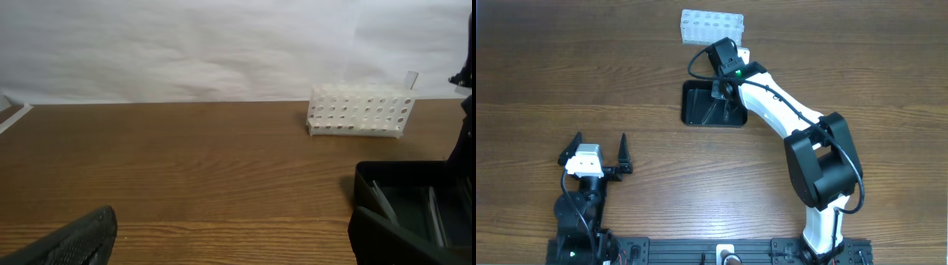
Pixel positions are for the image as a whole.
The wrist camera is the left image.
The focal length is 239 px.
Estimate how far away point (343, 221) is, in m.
0.30
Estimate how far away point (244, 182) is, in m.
0.37
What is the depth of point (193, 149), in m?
0.44
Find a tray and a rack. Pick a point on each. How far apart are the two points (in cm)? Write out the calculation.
Tray: at (383, 176), depth ~ 34.1 cm
Rack: at (359, 111), depth ~ 45.1 cm
Gap across the image ~ 10.9 cm
Depth gap = 45.1 - 34.1 = 11.0 cm
Distance = sqrt(gap across the image**2 + depth gap**2) = sqrt(10.9**2 + 11.0**2) = 15.5 cm
